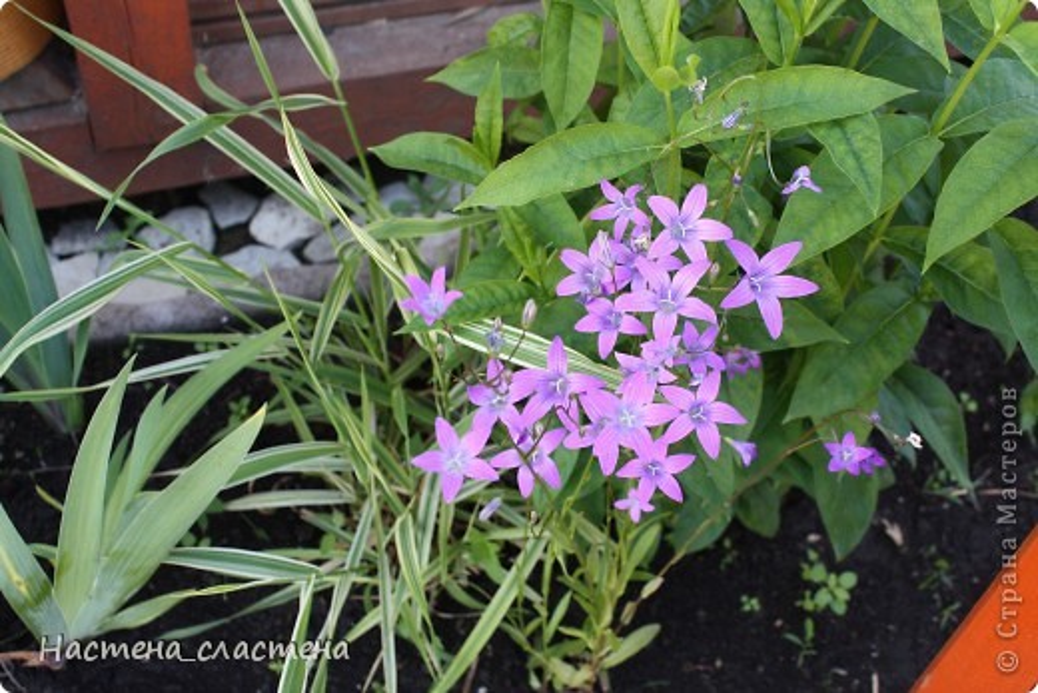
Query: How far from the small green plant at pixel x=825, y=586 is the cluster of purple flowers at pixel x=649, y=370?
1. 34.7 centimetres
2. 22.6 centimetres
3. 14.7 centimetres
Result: 1
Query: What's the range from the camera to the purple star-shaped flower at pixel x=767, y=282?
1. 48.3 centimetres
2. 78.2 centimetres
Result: 2
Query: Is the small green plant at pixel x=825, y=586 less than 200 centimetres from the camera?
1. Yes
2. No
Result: 1
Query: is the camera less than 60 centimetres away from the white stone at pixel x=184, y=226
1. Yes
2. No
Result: 2
